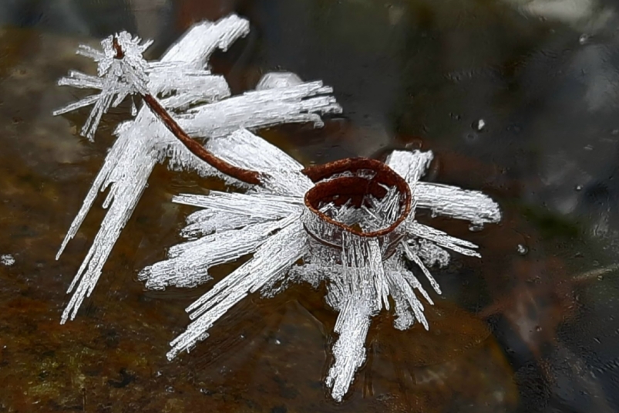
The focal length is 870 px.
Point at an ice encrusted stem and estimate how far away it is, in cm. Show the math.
Pixel: (187, 140)
Opposite edges: (112, 44), (255, 184)
Size in pixels = √((255 − 112)² + (184 − 44)²) = 200 px
Physical size ≈ 4.0 cm
Depth = focal length × physical size / size in pixels = 870 × 4.0 / 200 = 17.4 cm
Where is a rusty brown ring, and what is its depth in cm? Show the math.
Pixel: (348, 180)
Opposite edges: (301, 170), (412, 198)
Size in pixels = √((412 − 301)² + (198 − 170)²) = 114 px
Physical size ≈ 2.1 cm
Depth = focal length × physical size / size in pixels = 870 × 2.1 / 114 = 16.0 cm
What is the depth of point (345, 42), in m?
0.199
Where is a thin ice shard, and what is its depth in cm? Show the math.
Pixel: (262, 110)
Opposite edges: (180, 123), (334, 98)
Size in pixels = √((334 − 180)² + (123 − 98)²) = 156 px
Physical size ≈ 3.3 cm
Depth = focal length × physical size / size in pixels = 870 × 3.3 / 156 = 18.4 cm
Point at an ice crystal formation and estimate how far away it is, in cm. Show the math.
Pixel: (275, 198)
Opposite edges: (62, 83), (439, 290)
Size in pixels = √((439 − 62)² + (290 − 83)²) = 430 px
Physical size ≈ 8.2 cm
Depth = focal length × physical size / size in pixels = 870 × 8.2 / 430 = 16.6 cm
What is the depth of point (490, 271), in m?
0.167
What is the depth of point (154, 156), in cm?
17.7
